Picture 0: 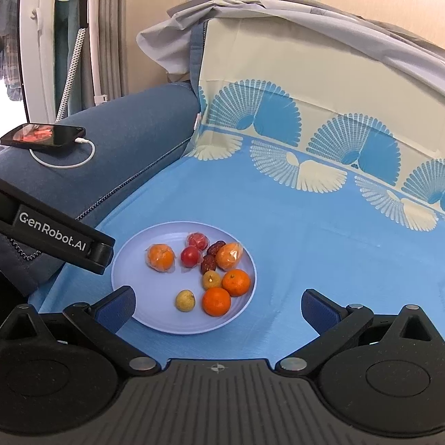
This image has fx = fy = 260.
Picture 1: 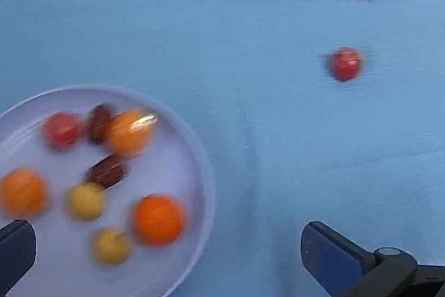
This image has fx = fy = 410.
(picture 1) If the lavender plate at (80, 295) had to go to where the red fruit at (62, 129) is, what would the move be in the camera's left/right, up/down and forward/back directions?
22 mm left / 116 mm up / 50 mm forward

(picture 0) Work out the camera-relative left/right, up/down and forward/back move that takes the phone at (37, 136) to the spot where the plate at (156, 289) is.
207 mm right / 228 mm down / 16 mm forward

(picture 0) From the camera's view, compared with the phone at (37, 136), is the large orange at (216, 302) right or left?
Right

